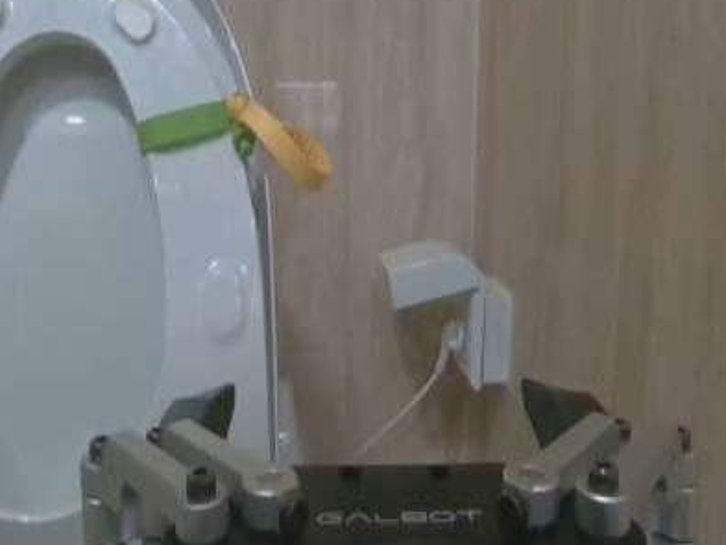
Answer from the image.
Based on this photo, what's the distance between the surface at (207,84) and the small white wall box @ (494,331)?
Answer: 37.9 cm.
Based on this photo, what's the distance between the surface at (564,178) and the surface at (425,383)?
Answer: 30.5 cm.
Based on this photo, what's the distance between the surface at (335,209) and the surface at (193,21)?
Answer: 31.7 cm.
Based on this photo, what's the distance between the surface at (608,12) and the surface at (257,121)?
Answer: 32.6 cm.
How far off is the small white wall box @ (494,331) from whoever took this picture?
Answer: 69.2 cm.
camera distance: the surface at (425,383) less than the surface at (608,12)? (yes/no)
Answer: No.
Checking: how far is the surface at (335,209) from my camera right now?
Answer: 81.1 cm.
